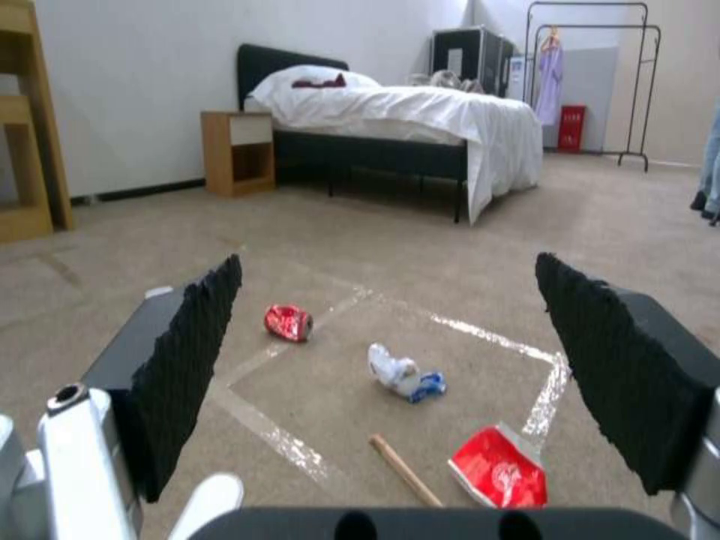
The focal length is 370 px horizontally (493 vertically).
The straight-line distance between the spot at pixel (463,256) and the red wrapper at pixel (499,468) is 1.08 m.
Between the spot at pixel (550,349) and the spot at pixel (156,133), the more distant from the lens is the spot at pixel (156,133).
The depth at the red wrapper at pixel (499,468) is 0.61 m.
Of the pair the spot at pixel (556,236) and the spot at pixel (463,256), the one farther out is the spot at pixel (556,236).
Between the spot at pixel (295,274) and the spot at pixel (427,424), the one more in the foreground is the spot at pixel (427,424).
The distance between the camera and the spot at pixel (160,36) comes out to 2.49 m.
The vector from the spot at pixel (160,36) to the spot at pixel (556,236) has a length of 2.70 m.
